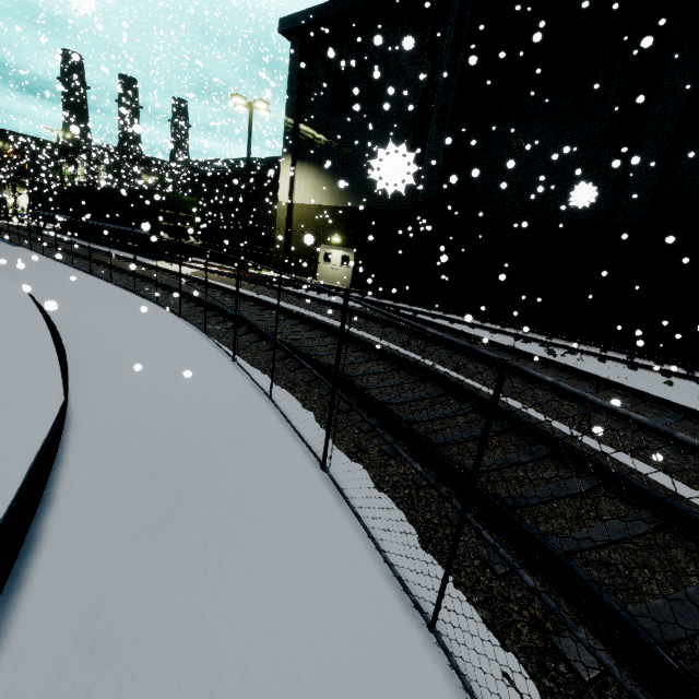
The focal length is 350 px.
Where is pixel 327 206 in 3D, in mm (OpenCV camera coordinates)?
(-1489, -9482, 23250)

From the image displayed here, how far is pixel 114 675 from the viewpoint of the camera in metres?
2.18

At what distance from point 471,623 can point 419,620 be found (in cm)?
40

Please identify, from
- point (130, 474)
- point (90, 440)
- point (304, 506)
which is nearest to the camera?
point (304, 506)

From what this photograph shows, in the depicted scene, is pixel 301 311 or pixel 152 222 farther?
pixel 152 222

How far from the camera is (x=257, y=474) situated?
12.9 feet

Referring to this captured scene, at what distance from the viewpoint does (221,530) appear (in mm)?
3162

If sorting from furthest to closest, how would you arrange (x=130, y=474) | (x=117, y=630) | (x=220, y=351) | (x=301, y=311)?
(x=301, y=311) → (x=220, y=351) → (x=130, y=474) → (x=117, y=630)

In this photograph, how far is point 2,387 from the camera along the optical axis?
15.3ft

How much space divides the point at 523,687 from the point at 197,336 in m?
8.33

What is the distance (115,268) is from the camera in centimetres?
1573

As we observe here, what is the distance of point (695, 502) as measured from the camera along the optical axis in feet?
15.2

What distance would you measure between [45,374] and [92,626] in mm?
4084

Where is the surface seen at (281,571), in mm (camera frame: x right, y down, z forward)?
(-552, 1797, 2826)

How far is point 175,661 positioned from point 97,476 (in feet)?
8.02

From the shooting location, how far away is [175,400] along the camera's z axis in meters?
5.35

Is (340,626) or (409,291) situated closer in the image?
(340,626)

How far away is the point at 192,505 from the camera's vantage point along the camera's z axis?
351 centimetres

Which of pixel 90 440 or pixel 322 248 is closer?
pixel 90 440

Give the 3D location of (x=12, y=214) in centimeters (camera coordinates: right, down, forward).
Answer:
(-5381, -2154, 5581)

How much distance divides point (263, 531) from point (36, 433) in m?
2.81

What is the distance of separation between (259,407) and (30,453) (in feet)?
8.75

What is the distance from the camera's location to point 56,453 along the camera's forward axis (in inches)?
155
